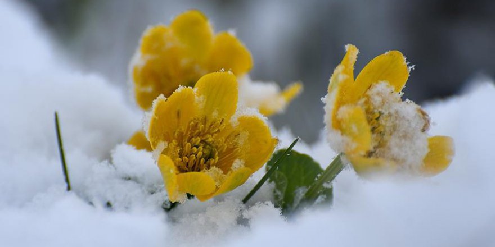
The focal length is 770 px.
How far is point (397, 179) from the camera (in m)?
0.18
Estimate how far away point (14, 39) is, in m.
0.32
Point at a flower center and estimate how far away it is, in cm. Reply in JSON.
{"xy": [199, 145], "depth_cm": 20.0}
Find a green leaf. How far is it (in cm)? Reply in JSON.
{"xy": [296, 181], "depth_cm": 21.2}
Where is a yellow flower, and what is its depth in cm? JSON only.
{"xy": [193, 62], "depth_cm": 25.7}
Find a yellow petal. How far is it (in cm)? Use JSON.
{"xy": [342, 80], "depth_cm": 18.5}
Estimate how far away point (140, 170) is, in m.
0.21
